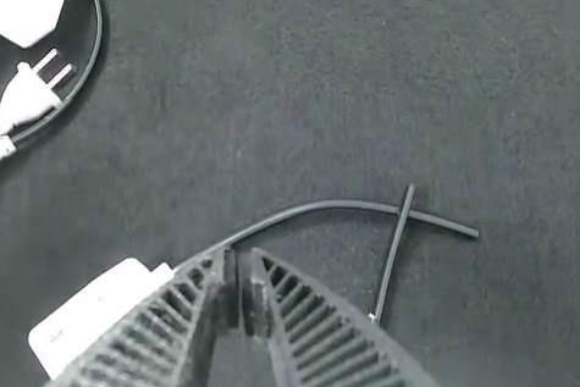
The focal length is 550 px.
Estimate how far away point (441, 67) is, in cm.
24.4
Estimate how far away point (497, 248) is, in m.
0.215
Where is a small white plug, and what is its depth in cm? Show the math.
Position in the image: (29, 98)
Edges: (7, 87), (45, 112)
Span in the image = sqrt((45 - 7)**2 + (112 - 87)**2) = 45 px
Actual span ~ 2.1 cm
Depth = focal length * actual span / span in the image = 550 * 2.1 / 45 = 25.7 cm
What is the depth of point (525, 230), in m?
0.216
